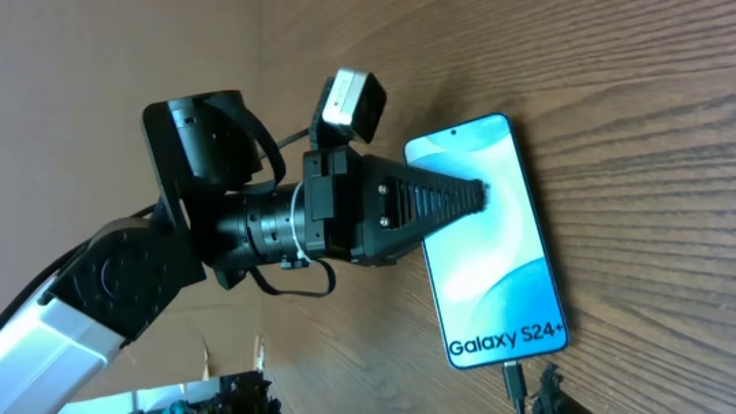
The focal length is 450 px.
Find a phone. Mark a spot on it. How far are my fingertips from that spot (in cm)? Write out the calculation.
Where the fingertips would meet: at (402, 406), depth ≈ 9.5 cm
Phone: at (486, 260), depth ≈ 28.3 cm
Ahead = object depth - fingertip depth = 28.3 - 9.5 = 18.8 cm
Right of the fingertips ≈ 5.3 cm
Down from the fingertips ≈ -2.4 cm
Distance = sqrt(ahead^2 + right^2 + down^2) = sqrt(18.8^2 + 5.3^2 + (-2.4)^2) = 19.7 cm
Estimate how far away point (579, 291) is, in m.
0.272
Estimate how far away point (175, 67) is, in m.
0.780
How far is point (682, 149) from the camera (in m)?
0.218
